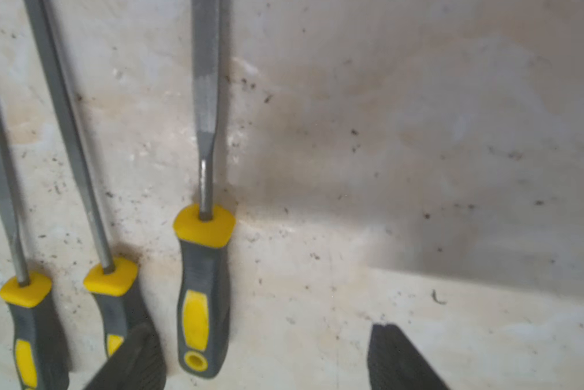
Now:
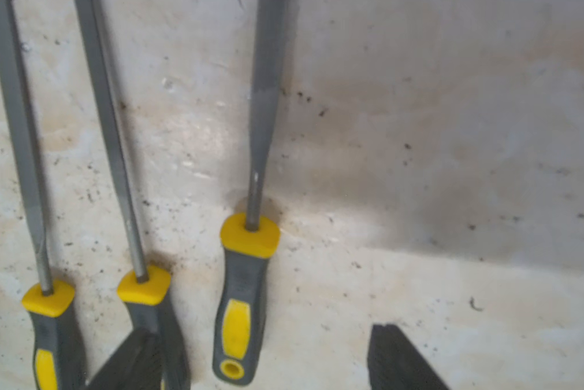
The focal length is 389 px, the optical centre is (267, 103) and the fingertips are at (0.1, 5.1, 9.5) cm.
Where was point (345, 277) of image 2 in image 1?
[305, 269]
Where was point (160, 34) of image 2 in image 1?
[106, 24]
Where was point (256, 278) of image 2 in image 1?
[211, 269]
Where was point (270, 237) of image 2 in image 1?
[223, 227]
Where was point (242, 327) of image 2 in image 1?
[201, 318]
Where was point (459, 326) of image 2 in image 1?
[423, 320]
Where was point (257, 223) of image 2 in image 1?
[210, 213]
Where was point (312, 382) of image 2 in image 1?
[283, 377]
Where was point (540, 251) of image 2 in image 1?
[499, 241]
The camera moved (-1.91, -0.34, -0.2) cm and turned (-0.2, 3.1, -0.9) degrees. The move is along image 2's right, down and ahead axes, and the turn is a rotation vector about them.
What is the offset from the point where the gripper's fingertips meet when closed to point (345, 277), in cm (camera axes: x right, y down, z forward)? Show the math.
Match in image 1: (305, 269)
Lens distortion: small
Corrected for the turn = (305, 269) rotated by (0.2, -3.1, 0.9) degrees = (281, 267)
Shift in x = 281 - 345 = -64 px
Pixels from centre = 281 - 267 = 14 px
Depth = (focal length * move right - pixels from centre * move ahead) / shift = (389 * (-1.91) - 14 * (-0.2)) / (-64) = (-742.99 - (-2.8)) / (-64) = -740.19 / (-64) = 11.6 cm
Right of the camera ≈ 2.3 cm
Down from the camera ≈ 4.8 cm
From the fingertips = (right, down, depth) - fingertips = (2.3, 4.8, 11.6) - (0.1, 5.1, 9.5) = (2.2, -0.3, 2.1) cm
Would closing now pinch that exact spot? no
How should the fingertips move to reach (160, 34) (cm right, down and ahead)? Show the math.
Match in image 1: (106, 24)
Lens distortion: small
Corrected for the turn = (106, 24) rotated by (0.2, -3.1, 0.9) degrees = (82, 18)
Shift in x = 82 - 160 = -78 px
Pixels from centre = 82 - 267 = -185 px
Depth = (focal length * move right - pixels from centre * move ahead) / shift = (389 * (-1.91) - (-185) * (-0.2)) / (-78) = (-742.99 - 37) / (-78) = -779.99 / (-78) = 10.0 cm
Right of the camera = (x - centre x) * depth / focal length = (160 - 267) * 10.0 / 389 = -2.8 cm
Down from the camera = (y - centre y) * depth / focal length = (34 - 103) * 10.0 / 389 = -1.8 cm
From the fingertips = (right, down, depth) - fingertips = (-2.8, -1.8, 10.0) - (0.1, 5.1, 9.5) = (-2.9, -6.9, 0.5) cm
Would closing now pinch that exact spot? no
